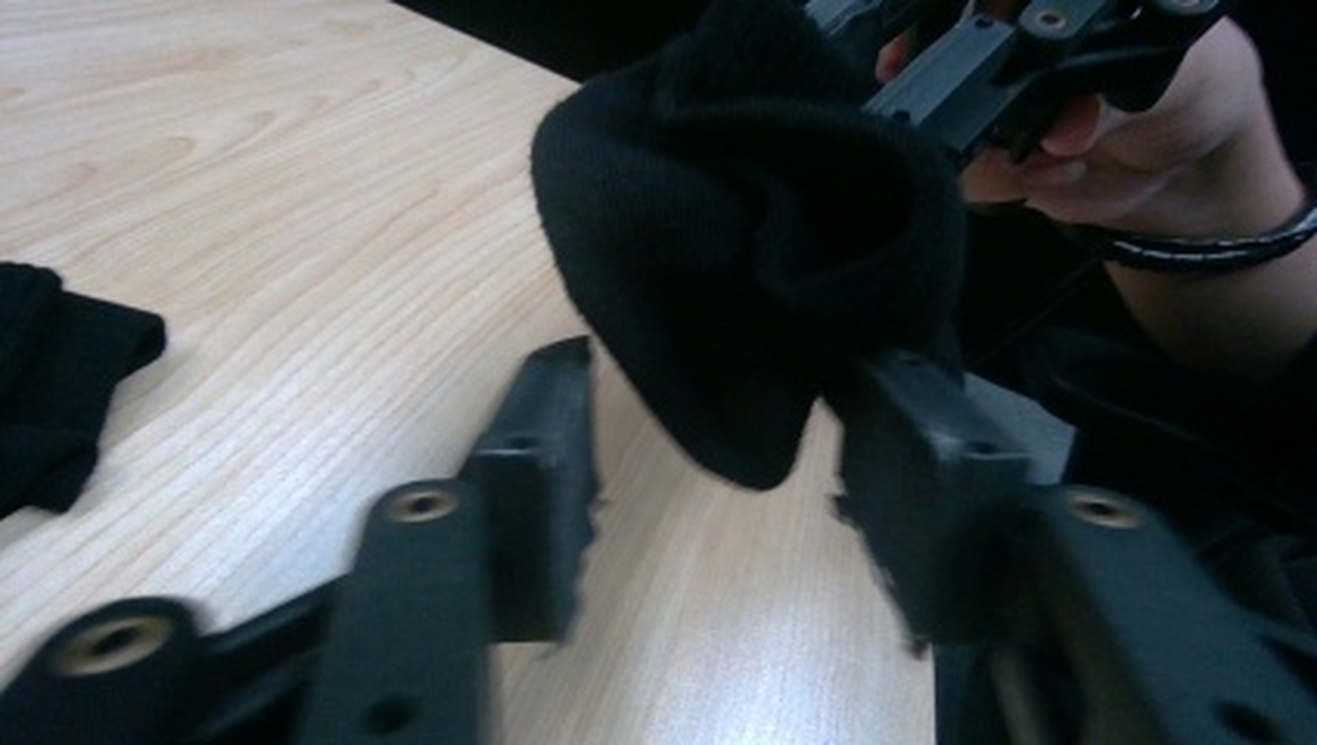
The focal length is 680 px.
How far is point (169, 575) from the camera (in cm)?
15.7
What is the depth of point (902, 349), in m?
0.10
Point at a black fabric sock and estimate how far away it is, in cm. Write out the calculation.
Position in the image: (753, 212)
Edges: (648, 59), (845, 361)
Size in pixels = sqrt((845 - 648)^2 + (361 - 59)^2) = 361 px
Physical size: about 5.4 cm
Depth = focal length * physical size / size in pixels = 680 * 5.4 / 361 = 10.2 cm
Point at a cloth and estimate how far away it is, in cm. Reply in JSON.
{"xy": [79, 339], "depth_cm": 17.8}
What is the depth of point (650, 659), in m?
0.18
